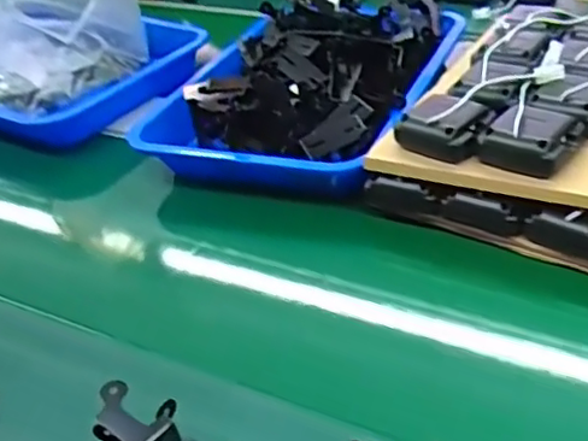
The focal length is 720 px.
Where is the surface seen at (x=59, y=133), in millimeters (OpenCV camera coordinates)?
(-247, -92, 824)

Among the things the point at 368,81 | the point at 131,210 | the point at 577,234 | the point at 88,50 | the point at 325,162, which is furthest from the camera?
the point at 131,210

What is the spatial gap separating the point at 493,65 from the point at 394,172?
0.502ft

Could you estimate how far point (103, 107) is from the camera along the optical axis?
0.867 meters

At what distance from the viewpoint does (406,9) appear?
84.0 cm

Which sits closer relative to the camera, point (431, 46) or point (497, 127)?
point (497, 127)

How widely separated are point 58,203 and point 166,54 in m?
0.233

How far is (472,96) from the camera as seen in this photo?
0.585 meters

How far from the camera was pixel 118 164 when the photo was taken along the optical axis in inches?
37.18

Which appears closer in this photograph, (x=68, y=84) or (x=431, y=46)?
(x=431, y=46)

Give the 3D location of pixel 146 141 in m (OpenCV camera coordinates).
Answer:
(-0.142, -0.077, 0.741)

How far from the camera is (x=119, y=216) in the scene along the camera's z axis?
99.2cm

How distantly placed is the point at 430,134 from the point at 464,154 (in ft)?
0.106

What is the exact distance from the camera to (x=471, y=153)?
576 millimetres

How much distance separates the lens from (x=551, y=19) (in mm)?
709

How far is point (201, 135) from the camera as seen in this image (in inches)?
31.32

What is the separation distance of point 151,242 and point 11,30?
0.331 metres

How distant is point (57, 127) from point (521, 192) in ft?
1.682

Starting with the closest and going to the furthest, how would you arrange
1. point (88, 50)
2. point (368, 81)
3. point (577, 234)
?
point (577, 234) < point (368, 81) < point (88, 50)

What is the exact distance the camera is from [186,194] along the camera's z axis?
0.793 metres

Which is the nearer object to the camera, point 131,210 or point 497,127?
point 497,127

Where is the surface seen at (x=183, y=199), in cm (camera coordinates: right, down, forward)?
(-11.5, -2.2, 79.6)

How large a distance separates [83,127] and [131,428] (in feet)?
1.593
